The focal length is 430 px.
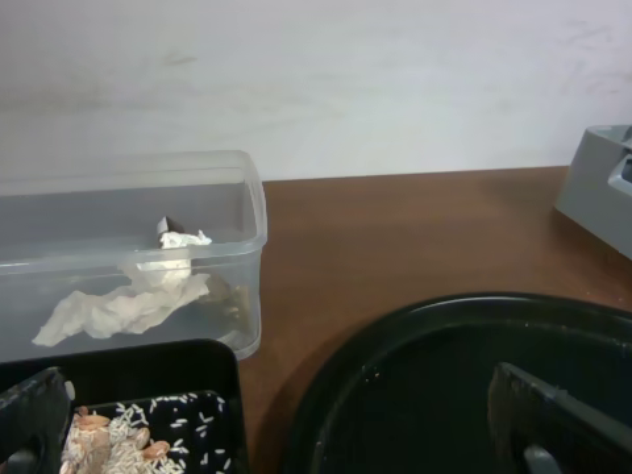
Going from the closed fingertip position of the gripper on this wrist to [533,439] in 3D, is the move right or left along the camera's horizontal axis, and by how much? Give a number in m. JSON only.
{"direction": "right", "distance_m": 0.050}

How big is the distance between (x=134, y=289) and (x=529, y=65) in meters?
0.611

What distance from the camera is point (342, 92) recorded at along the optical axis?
23.12 inches

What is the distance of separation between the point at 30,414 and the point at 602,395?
0.353 m

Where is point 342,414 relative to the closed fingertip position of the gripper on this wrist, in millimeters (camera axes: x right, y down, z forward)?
(26, 83, 190)

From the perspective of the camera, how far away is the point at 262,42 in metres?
0.536

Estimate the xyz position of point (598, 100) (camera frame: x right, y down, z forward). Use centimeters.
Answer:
(42.1, -20.4, 67.0)

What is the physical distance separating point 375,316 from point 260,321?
0.107 m

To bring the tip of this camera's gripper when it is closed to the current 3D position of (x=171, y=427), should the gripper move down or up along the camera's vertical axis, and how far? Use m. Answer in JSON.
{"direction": "down", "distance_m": 0.089}

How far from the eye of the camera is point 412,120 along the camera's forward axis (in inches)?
24.67

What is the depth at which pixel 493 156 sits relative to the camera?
0.681m

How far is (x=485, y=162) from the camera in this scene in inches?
26.98

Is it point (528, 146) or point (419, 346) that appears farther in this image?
point (528, 146)

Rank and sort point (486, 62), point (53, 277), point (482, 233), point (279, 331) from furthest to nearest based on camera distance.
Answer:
point (486, 62) > point (482, 233) > point (279, 331) > point (53, 277)

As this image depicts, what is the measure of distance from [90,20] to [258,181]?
0.324m

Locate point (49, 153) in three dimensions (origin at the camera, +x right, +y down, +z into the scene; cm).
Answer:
(-35.9, -11.3, 54.6)

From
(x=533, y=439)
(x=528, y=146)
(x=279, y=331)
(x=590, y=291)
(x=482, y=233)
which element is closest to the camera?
(x=533, y=439)

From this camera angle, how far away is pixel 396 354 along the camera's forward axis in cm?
33.2

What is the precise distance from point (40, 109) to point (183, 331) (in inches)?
16.07

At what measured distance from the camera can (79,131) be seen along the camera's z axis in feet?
1.775

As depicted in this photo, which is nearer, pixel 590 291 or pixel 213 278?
pixel 213 278

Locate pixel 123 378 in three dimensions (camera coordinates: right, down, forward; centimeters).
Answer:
(-12.9, 9.5, 27.5)

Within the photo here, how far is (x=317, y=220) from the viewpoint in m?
0.530

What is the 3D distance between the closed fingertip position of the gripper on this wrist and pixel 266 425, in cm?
20.5

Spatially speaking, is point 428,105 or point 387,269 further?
point 428,105

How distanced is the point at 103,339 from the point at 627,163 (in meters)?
0.539

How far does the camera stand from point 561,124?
0.678 meters
